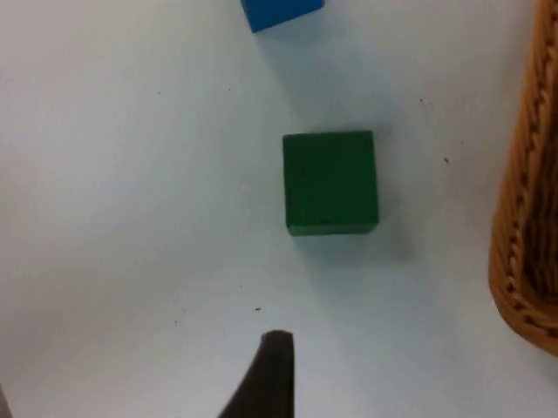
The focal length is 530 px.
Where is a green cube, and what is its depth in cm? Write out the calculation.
Pixel: (330, 182)
Edges: (284, 185), (377, 181)
Span in pixels = √((377 - 284)² + (185 - 181)²) = 93 px
Real span ≈ 4.8 cm
Depth = focal length · real span / span in pixels = 530 · 4.8 / 93 = 27.4 cm
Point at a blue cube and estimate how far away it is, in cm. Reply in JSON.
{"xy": [281, 13], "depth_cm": 33.0}
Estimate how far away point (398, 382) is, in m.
0.305
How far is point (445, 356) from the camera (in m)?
0.306
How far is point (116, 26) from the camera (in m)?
0.345
